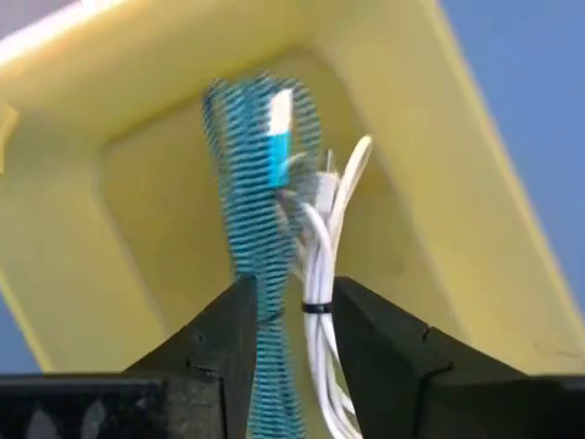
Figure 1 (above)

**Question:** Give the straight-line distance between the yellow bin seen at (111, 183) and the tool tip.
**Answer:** 10.1 cm

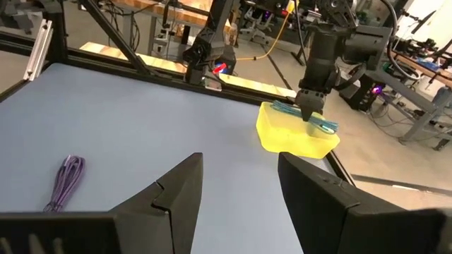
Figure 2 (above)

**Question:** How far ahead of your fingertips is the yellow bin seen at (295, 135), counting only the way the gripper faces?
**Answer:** 37.7 cm

